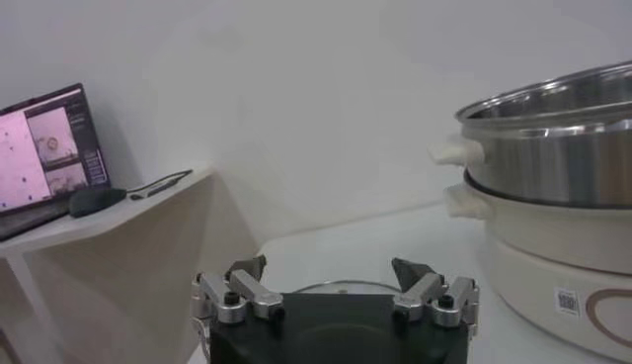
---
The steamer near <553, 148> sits 24.4 centimeters from the camera.
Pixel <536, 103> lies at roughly 42.4 centimeters from the camera.
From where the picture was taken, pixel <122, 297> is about 93.0 centimeters away.
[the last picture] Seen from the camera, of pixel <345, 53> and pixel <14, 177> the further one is pixel <14, 177>.
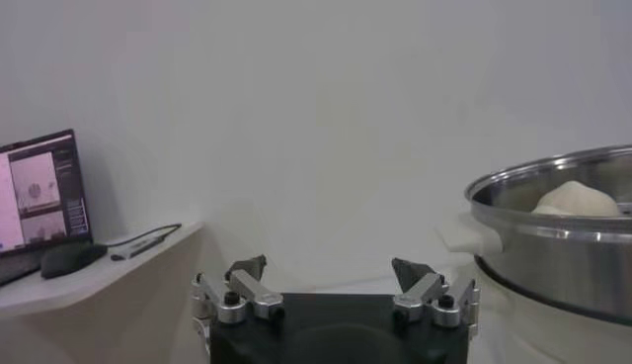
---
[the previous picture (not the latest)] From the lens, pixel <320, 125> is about 70.8 centimeters away.
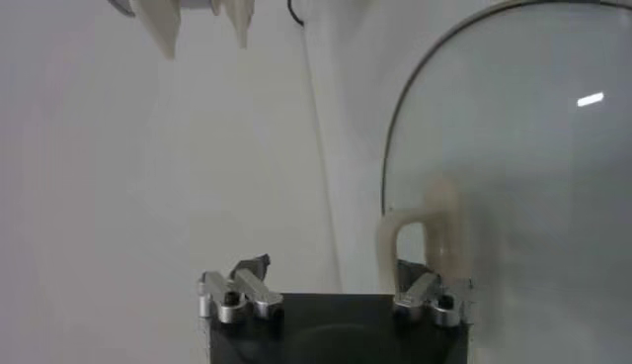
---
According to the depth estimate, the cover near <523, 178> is 17.3 centimeters from the camera.
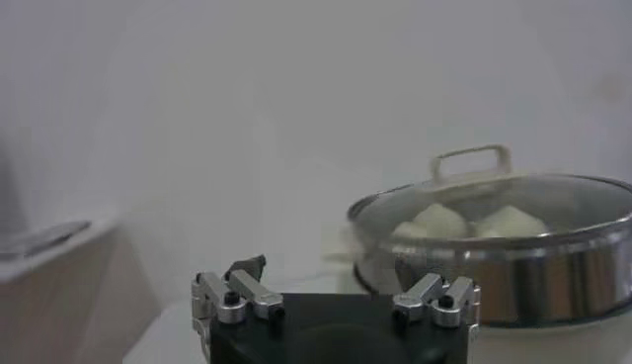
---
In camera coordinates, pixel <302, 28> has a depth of 68.3 centimeters.
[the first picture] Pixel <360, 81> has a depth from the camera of 67.3 centimeters.
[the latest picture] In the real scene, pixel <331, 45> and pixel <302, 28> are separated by 6.9 centimeters, point to point.
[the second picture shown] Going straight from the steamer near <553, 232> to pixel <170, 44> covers 75.0 centimeters.
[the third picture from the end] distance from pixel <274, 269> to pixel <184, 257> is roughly 21.6 centimeters
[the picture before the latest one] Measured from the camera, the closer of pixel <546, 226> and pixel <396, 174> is pixel <546, 226>.
